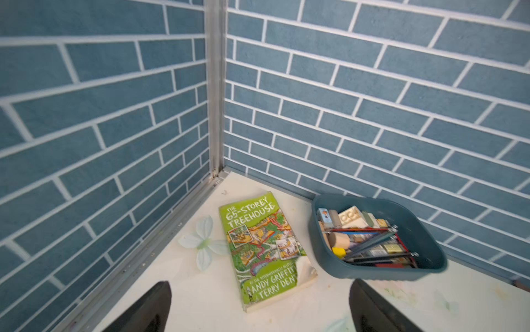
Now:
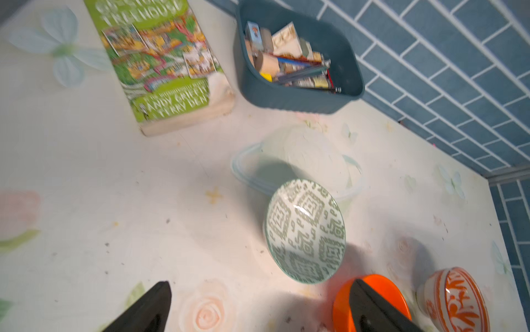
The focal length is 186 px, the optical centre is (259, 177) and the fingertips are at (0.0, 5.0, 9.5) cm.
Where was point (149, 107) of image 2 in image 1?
[253, 289]
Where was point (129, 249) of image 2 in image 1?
out of view
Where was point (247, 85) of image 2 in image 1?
[324, 261]
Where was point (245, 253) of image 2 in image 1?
out of view
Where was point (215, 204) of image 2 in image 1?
out of view
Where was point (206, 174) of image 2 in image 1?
out of view
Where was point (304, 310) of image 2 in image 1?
out of view
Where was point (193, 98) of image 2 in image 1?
[284, 278]
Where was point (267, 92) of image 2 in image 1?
[343, 268]
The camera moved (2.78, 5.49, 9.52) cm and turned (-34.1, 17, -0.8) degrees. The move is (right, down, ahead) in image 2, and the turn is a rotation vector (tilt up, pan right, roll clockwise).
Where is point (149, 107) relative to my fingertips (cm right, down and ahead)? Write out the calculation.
In image 1: (253, 289)
Lens distortion: small, but non-square pixels can throw off triangulation
Estimated depth ≈ 22.5 cm
Right of the camera ≈ -13.3 cm
Down from the camera ≈ -7.9 cm
From the fingertips = (right, down, depth) − fingertips = (-13.3, -7.9, 22.5) − (0.0, 5.0, 9.5) = (-13.3, -12.9, 13.0) cm
If I closed now, would that point be between the fingertips? no
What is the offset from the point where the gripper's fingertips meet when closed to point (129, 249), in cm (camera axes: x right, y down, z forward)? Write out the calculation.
In image 1: out of view, so can't triangulate
Estimated depth ≈ 20.2 cm
Right of the camera ≈ -14.1 cm
Down from the camera ≈ 7.3 cm
From the fingertips = (right, down, depth) − fingertips = (-14.1, 7.3, 20.2) − (0.0, 5.0, 9.5) = (-14.1, 2.3, 10.7) cm
If I closed now, would that point be between the fingertips? no
